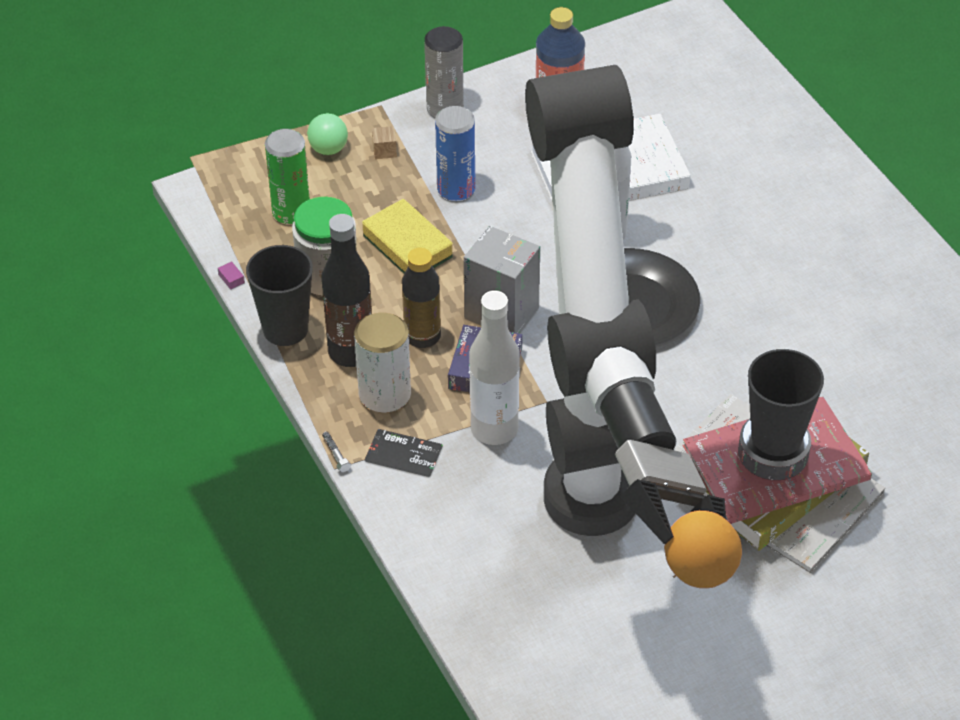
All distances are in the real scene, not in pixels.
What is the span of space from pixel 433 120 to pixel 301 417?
1.870ft

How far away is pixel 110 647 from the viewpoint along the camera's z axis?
340.1cm

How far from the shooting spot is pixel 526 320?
2850 mm

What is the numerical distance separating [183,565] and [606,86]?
1.476 m

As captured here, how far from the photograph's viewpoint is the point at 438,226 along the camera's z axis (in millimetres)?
2976

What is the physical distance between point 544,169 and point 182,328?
1.045m

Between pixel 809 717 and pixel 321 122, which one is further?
pixel 321 122

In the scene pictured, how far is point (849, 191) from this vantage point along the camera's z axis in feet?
9.905

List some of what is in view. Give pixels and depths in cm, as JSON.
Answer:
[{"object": "can", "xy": [286, 173], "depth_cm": 290.2}, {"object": "cup", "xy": [782, 399], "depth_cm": 261.8}]

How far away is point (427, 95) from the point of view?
10.168 feet

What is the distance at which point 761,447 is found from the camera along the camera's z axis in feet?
8.531

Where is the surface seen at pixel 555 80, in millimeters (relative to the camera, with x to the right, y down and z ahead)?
(79, -294, 2310)

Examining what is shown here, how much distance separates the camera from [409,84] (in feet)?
13.970

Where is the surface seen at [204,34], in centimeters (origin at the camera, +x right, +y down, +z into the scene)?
(-54.6, -64.5, 435.9)

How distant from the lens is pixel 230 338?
150.54 inches

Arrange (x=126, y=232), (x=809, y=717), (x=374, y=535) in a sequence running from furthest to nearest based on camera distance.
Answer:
(x=126, y=232), (x=374, y=535), (x=809, y=717)

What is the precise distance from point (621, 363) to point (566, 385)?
0.069 m

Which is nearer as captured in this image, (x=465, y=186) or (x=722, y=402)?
(x=722, y=402)
